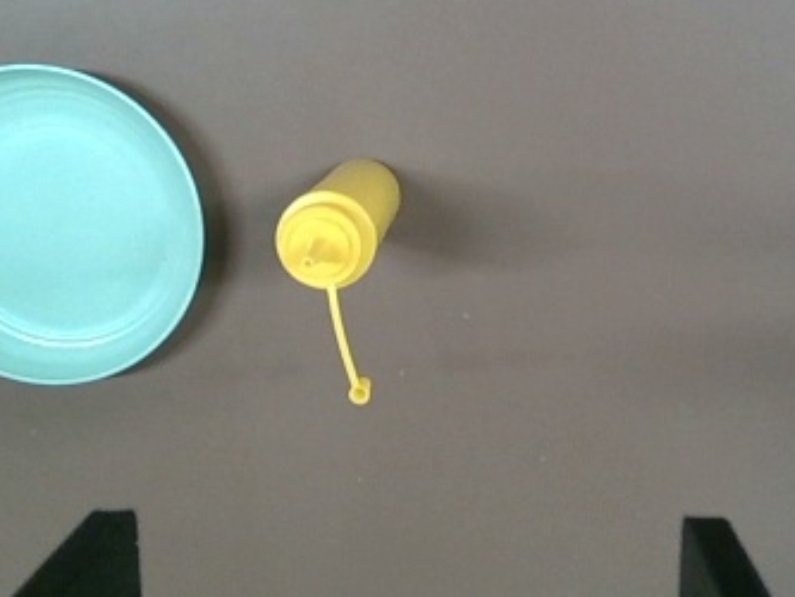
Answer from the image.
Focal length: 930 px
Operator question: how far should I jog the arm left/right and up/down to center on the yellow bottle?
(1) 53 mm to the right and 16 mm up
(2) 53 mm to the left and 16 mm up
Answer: (2)
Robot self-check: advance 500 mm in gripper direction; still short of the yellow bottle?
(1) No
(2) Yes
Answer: (1)
